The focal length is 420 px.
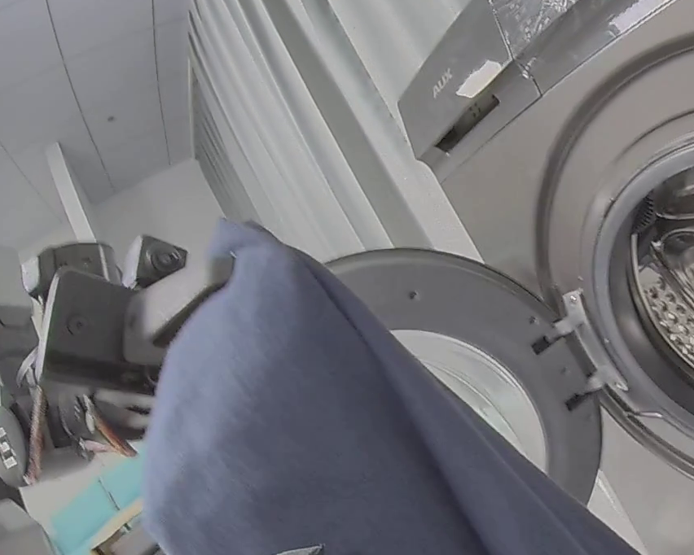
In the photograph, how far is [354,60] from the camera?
55.94 inches

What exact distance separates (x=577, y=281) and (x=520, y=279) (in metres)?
0.080

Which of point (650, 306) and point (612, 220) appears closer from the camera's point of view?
point (612, 220)

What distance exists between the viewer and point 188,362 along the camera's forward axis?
14.6 cm

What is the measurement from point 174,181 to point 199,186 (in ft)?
0.887

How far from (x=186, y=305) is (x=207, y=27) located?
2.830 meters

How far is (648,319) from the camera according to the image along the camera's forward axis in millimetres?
390

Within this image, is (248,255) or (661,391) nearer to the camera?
(248,255)

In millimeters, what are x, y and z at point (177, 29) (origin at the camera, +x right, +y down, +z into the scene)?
(-1284, -1713, 2909)

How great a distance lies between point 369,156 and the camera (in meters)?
1.577

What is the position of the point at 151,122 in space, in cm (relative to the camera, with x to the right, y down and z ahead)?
(-174.1, -132.4, 371.3)

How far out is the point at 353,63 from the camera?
1430 mm

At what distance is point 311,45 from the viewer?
1.544 metres

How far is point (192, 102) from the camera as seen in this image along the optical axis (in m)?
3.732

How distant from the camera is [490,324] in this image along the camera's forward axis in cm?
41.5

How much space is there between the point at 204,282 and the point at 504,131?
1.095 ft

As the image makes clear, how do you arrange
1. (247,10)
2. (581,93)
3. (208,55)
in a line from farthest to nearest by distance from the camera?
(208,55) > (247,10) > (581,93)

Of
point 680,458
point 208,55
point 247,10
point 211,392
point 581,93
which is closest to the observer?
point 211,392

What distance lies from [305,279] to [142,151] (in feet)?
14.719

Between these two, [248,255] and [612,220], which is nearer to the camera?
[248,255]

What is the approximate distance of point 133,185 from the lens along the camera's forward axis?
4400 millimetres

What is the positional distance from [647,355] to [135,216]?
15.412 feet

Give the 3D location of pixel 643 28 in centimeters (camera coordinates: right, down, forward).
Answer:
(18.4, -18.4, 22.5)
